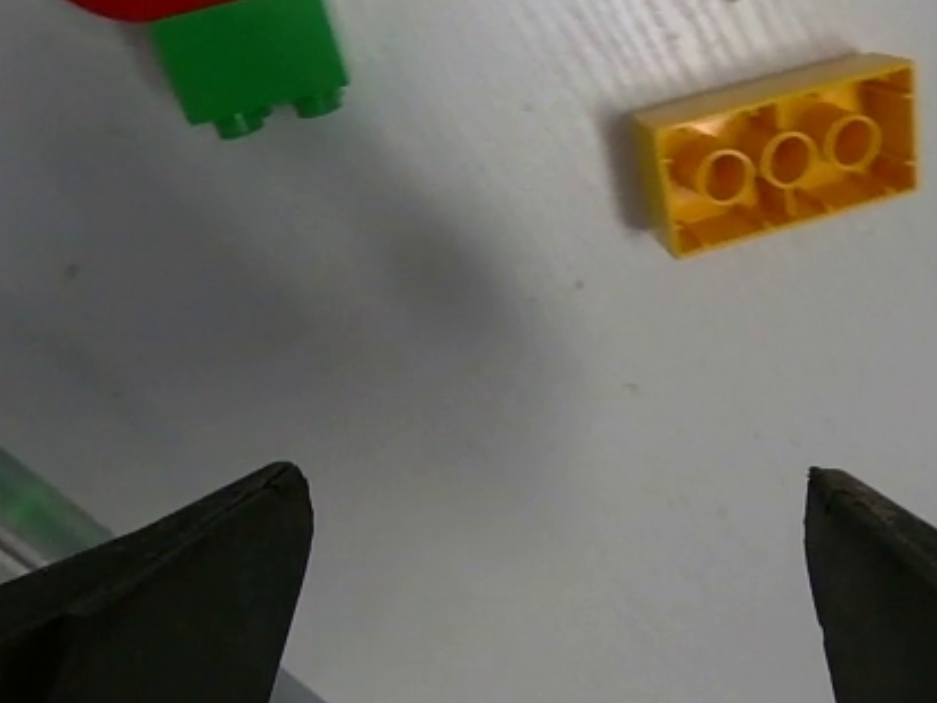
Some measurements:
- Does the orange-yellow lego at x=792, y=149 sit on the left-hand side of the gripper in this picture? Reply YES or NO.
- NO
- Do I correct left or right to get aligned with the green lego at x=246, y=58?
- left
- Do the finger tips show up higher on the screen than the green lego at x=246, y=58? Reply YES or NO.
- NO
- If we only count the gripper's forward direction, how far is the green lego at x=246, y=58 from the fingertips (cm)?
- approximately 7.0 cm
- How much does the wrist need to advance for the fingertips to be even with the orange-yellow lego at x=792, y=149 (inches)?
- approximately 3.8 in
